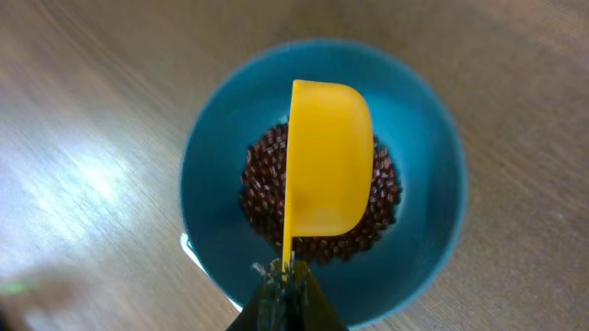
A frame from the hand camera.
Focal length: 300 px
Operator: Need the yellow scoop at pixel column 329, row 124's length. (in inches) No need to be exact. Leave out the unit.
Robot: 2
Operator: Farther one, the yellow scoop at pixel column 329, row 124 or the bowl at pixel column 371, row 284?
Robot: bowl
